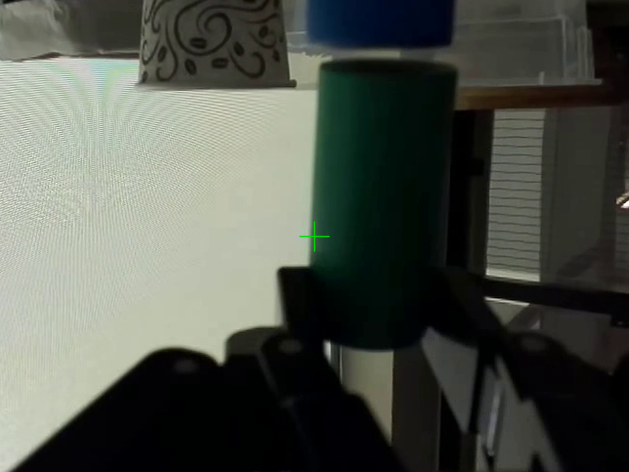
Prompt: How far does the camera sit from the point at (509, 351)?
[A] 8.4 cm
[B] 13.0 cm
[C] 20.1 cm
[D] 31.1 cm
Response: B

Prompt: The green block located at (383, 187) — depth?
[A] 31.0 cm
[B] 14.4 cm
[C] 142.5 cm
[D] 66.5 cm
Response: B

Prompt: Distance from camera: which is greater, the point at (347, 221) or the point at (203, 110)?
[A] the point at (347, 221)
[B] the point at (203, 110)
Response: B

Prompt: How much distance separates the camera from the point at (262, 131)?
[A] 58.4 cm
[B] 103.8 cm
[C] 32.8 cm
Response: B

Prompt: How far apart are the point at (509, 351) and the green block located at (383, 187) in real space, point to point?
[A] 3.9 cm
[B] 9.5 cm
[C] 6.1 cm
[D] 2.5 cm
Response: A

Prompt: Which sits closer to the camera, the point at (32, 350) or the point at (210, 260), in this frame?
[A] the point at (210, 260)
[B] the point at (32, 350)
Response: B

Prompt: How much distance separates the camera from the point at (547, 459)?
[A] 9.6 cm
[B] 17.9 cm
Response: A

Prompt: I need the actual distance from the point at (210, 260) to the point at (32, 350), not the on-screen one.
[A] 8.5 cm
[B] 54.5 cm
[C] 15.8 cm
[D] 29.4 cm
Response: D

